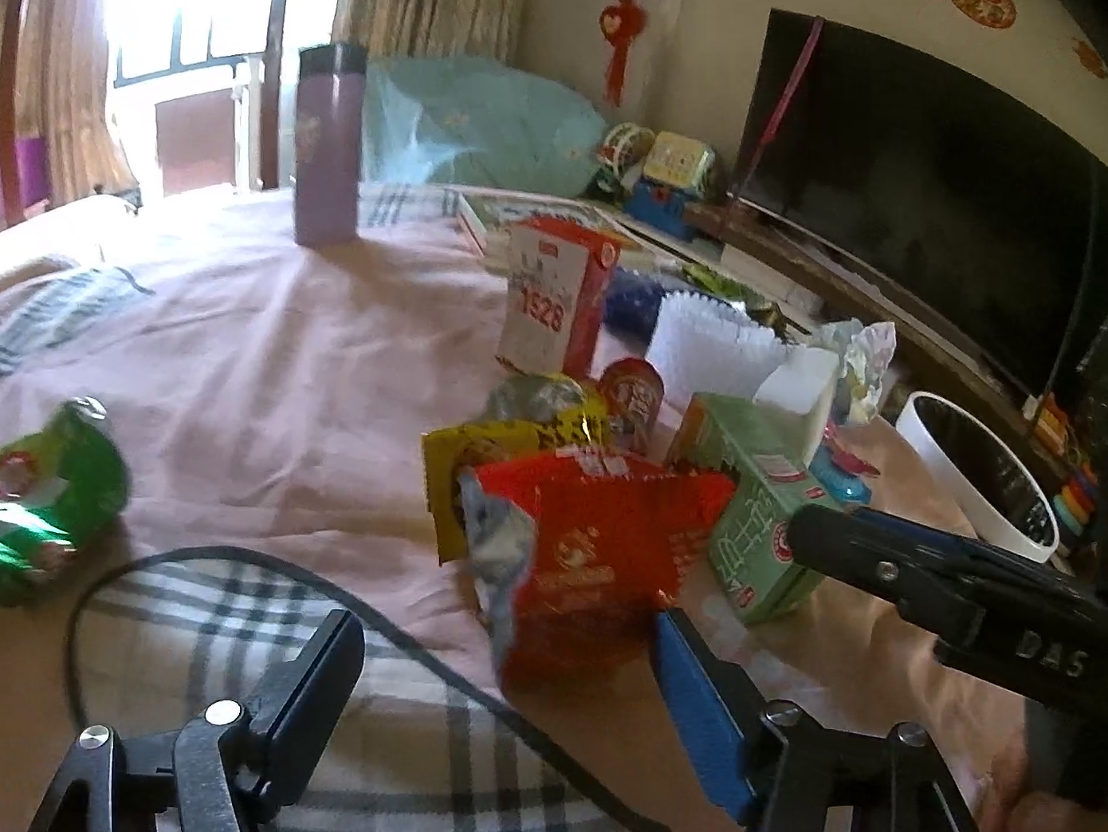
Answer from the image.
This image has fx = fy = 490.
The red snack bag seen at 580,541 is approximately 6.7 centimetres in width.
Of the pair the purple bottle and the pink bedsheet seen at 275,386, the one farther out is the purple bottle.
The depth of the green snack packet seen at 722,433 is 17.3 centimetres.
